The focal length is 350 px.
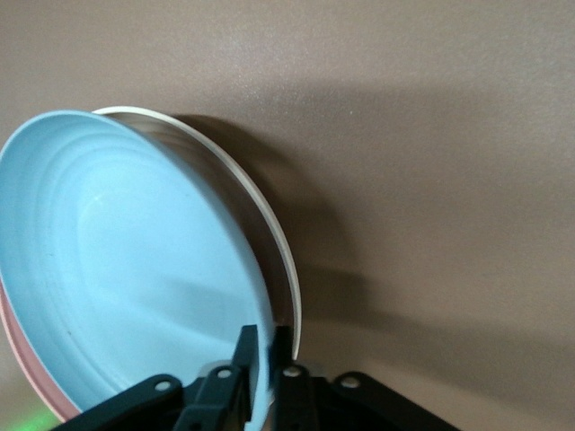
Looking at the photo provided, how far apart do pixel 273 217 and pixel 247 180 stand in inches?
0.85

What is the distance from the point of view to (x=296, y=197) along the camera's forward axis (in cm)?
17.1

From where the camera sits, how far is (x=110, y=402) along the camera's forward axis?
0.332ft

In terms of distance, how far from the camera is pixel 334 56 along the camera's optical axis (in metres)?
0.146

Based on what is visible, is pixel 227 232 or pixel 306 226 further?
pixel 306 226

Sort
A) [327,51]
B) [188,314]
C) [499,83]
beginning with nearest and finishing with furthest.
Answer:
[499,83] → [327,51] → [188,314]

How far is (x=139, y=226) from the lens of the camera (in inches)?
7.43

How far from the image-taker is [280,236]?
0.537 ft

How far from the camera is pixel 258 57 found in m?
0.160

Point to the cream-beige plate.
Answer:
(269, 230)

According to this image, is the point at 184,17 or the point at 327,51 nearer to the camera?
the point at 327,51

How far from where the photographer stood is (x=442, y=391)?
6.56 inches

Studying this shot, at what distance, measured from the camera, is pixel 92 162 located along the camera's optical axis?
18.0cm

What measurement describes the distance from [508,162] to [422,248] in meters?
0.048

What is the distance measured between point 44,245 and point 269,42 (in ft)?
0.587

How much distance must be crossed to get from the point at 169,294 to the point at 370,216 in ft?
0.388

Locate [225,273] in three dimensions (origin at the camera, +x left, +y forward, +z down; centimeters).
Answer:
(3.1, 17.0, 2.8)

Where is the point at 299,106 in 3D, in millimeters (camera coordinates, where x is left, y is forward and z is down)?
(-5, 158, -50)
